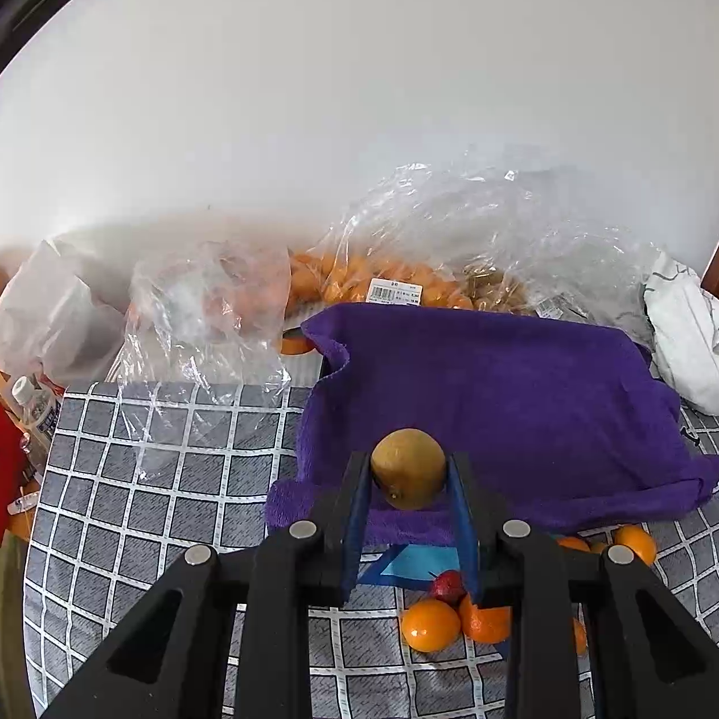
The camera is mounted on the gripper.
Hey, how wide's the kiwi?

24 millimetres

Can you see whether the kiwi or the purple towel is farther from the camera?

the purple towel

